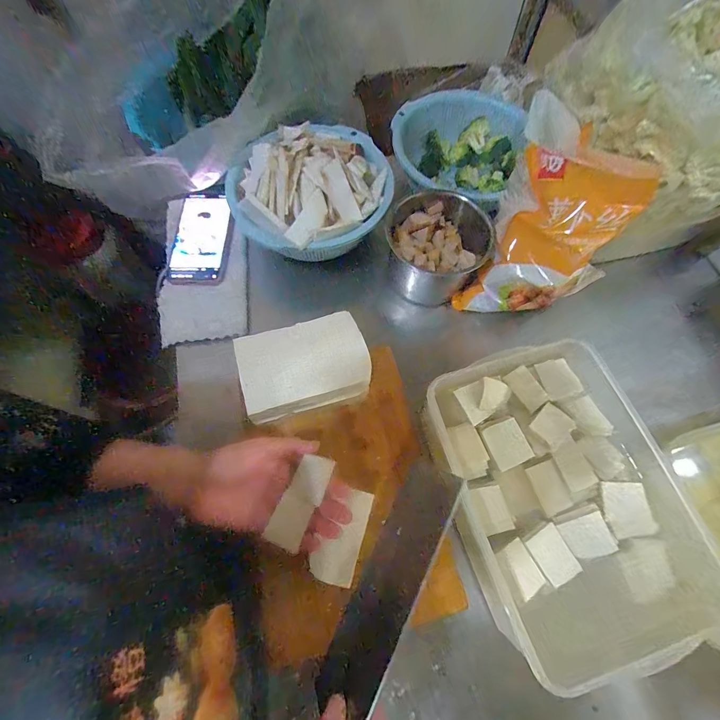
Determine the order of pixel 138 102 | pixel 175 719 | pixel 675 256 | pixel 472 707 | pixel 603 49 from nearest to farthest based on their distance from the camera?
pixel 175 719 < pixel 472 707 < pixel 603 49 < pixel 138 102 < pixel 675 256

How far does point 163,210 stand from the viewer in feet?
1.89

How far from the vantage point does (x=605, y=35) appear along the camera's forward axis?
16.04 inches

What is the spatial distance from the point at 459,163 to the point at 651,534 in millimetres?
569

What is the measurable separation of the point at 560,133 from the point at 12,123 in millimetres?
770

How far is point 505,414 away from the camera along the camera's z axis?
0.38 meters

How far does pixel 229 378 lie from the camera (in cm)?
45.9

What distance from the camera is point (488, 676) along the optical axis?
0.34 metres

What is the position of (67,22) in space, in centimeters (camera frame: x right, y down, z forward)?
(-29.9, -34.5, 36.2)

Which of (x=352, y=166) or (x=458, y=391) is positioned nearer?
(x=458, y=391)

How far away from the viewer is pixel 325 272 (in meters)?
0.47

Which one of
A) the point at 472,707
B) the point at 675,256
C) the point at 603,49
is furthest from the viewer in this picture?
the point at 675,256

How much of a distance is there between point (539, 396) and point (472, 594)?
21.8cm

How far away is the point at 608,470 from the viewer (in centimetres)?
35.6

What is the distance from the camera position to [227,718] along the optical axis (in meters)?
0.23

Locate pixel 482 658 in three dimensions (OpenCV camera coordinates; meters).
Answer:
(0.121, 0.294, 0.349)

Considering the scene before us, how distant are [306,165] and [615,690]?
2.127ft

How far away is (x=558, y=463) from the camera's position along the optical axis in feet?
1.18

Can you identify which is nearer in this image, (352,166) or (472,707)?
(472,707)

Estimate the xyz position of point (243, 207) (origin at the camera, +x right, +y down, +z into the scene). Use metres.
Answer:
(-0.145, -0.190, 0.439)

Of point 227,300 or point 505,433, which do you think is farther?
point 227,300

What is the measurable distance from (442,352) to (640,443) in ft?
0.83

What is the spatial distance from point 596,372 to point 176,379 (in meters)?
0.51
